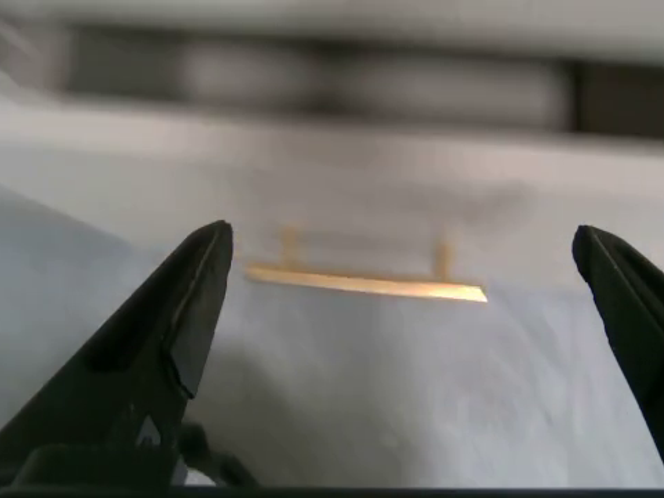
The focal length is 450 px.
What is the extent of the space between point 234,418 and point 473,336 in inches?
14.49

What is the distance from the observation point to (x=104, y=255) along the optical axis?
0.738 metres

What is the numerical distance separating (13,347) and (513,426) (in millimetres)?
758

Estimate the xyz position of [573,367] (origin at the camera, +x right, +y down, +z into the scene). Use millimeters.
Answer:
(354, 173, 630)

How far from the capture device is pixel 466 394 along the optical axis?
2.093 feet

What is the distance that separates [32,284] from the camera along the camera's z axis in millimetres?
748

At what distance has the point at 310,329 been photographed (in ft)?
2.210

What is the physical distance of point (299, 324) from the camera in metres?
0.677

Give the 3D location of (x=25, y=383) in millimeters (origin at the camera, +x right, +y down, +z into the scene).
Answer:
(-456, 202, 717)

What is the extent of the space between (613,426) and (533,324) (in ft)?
0.604

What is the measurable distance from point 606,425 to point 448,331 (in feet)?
0.865

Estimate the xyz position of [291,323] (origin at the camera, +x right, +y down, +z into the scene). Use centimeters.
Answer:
(-5.8, 11.0, 67.8)

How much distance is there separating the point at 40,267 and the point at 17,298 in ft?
0.188

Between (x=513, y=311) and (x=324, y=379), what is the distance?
29.6 centimetres

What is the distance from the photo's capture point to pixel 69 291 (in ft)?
2.409

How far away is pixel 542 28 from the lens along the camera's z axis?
0.160m

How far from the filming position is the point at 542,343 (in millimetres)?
638

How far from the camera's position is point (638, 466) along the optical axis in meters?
0.606
